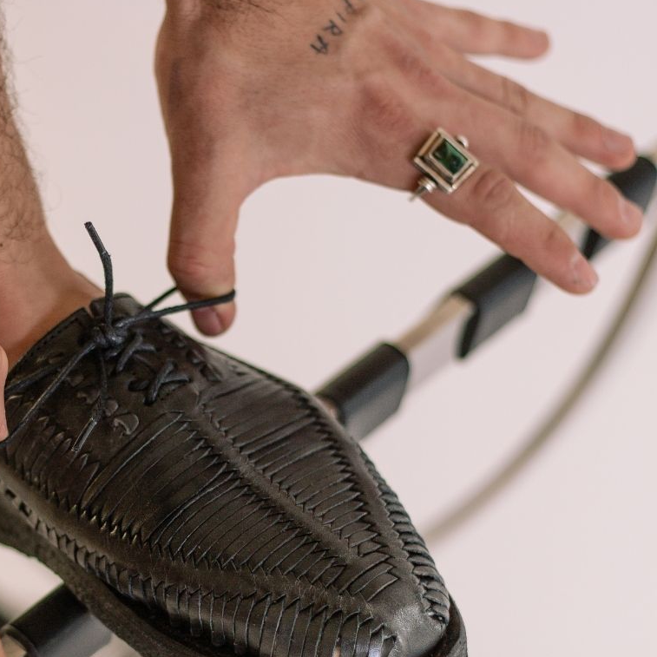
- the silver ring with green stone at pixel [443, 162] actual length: 2.9 centimetres
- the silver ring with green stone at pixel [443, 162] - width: 2.0 centimetres
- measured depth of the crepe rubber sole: 56.6 centimetres
